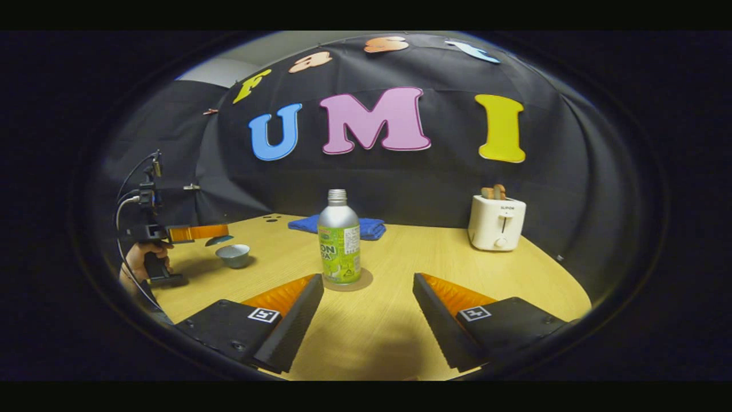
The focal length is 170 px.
The camera sees the bottle located at (339, 240) at a depth of 9.7 in.
Taking the round coaster located at (365, 280) as the reference, the white toaster located at (496, 222) is farther away by 2.3 in.
The distance between the camera and the surface at (445, 104) comes out to 14.9 in.
With the surface at (243, 316) set to zero depth, the surface at (313, 114) sits at 18.1 in.
Judging by eye, the surface at (467, 312) is 2.7 in from the camera.
Relative to the camera, the surface at (374, 125) sits at a depth of 19.3 in.
Going straight from the bottle located at (339, 240) to the round coaster located at (365, 280) covers 3.8 in.
